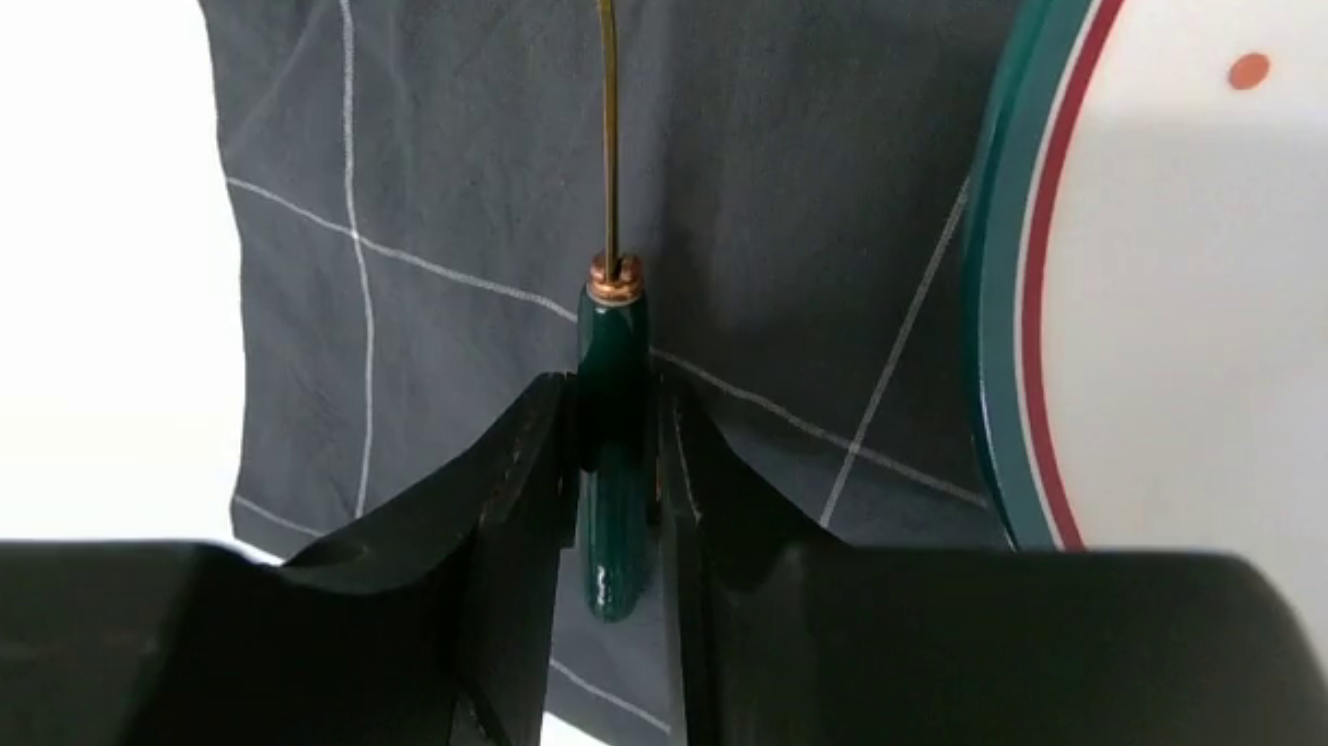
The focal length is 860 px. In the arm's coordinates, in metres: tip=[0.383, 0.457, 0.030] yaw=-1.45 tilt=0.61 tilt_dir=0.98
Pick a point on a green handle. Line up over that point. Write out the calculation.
Green handle: pixel (613, 488)
Where the gripper would land: (623, 384)
Gap right in the picture: about 0.006 m
Gap up in the picture: about -0.011 m
Picture right, in the arm's axes = (cos(yaw), sin(yaw)) = (cos(-1.45), sin(-1.45)) = (0.121, -0.993)
Picture up, in the arm's axes = (-sin(yaw), cos(yaw)) = (0.993, 0.121)
Move = gap right * picture right + gap up * picture up = 0.006 * (0.121, -0.993) + (-0.011) * (0.993, 0.121) = (-0.010, -0.007) m
New position = tip + move = (0.383, 0.457) + (-0.010, -0.007) = (0.373, 0.450) m
Distance to move = sqrt((-0.010)^2 + (-0.007)^2) = 0.012 m
Lined up already (within 0.02 m)? 0.012 < 0.02, so yes
